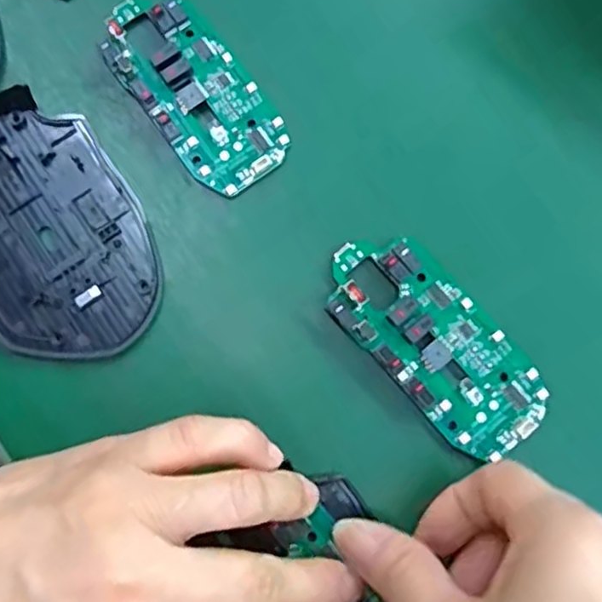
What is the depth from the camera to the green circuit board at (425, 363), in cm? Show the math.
Edge pixels: (343, 245), (525, 440)
Physical size parallel to the image plane ≈ 10.5 cm
Apparent size = √((525 - 343)² + (440 - 245)²) = 267 px
Focal length ≈ 660 px
Distance from the camera = focal length × physical size / apparent size = 660 × 10.5 / 267 = 26.0 cm
